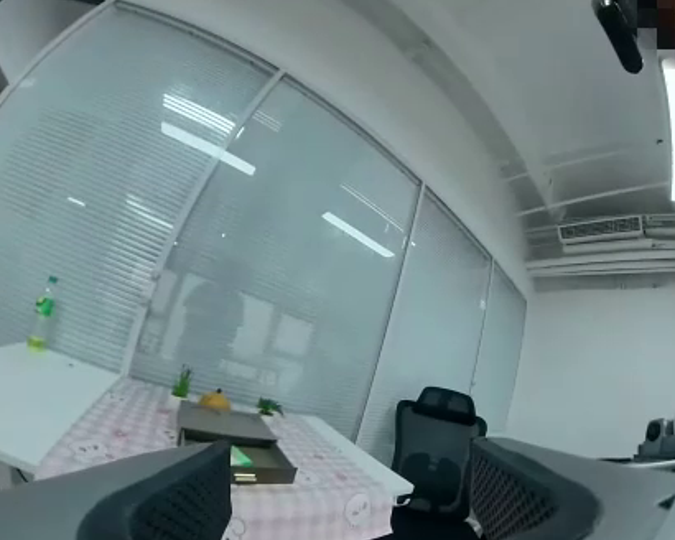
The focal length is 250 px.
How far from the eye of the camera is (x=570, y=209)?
7.629ft

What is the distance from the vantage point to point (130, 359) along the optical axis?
693 millimetres

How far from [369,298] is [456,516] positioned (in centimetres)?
122.1

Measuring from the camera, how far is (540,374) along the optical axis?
209.3 cm

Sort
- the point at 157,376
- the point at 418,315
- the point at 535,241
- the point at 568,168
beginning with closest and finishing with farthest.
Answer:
1. the point at 157,376
2. the point at 418,315
3. the point at 568,168
4. the point at 535,241

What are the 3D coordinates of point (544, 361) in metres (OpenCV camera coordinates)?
(2.350, 0.943, 2.142)

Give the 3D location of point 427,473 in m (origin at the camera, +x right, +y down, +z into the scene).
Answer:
(0.444, 1.003, 0.926)

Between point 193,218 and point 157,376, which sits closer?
point 157,376

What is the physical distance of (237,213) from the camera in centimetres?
101.0

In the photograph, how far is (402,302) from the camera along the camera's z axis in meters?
1.412

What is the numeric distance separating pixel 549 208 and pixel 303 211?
2834 mm

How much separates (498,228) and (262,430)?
267.8 cm

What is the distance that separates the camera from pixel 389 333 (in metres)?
1.309

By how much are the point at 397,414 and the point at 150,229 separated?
144.1 centimetres

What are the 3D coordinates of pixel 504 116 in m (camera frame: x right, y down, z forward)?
(1.495, -1.513, 1.927)

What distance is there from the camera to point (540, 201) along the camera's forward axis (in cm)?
254.0

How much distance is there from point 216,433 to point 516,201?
143.84 inches

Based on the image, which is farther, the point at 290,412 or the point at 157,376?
the point at 290,412

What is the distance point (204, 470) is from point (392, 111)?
2046mm

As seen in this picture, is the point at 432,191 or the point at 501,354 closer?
the point at 432,191

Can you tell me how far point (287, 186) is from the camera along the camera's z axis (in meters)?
1.148

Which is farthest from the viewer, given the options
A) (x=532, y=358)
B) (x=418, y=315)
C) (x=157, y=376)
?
(x=532, y=358)

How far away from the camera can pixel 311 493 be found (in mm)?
381
